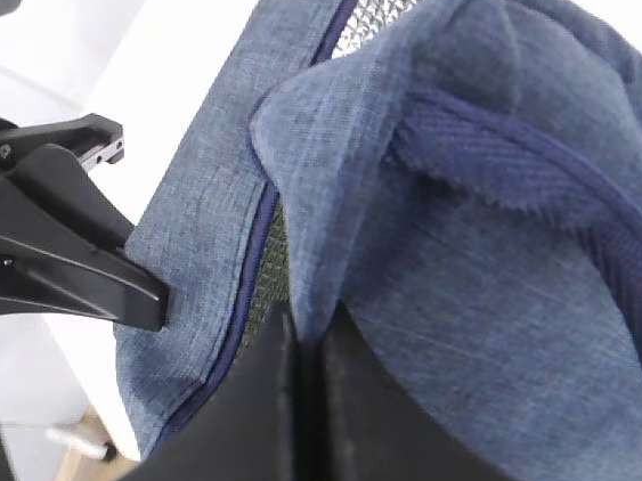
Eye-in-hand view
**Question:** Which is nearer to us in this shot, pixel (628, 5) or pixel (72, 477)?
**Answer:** Pixel (628, 5).

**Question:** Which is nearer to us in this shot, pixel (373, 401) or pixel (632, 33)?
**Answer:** Pixel (373, 401).

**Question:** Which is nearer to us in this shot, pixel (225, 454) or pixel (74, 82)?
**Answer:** Pixel (225, 454).

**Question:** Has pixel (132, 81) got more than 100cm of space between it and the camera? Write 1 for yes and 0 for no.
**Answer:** 0

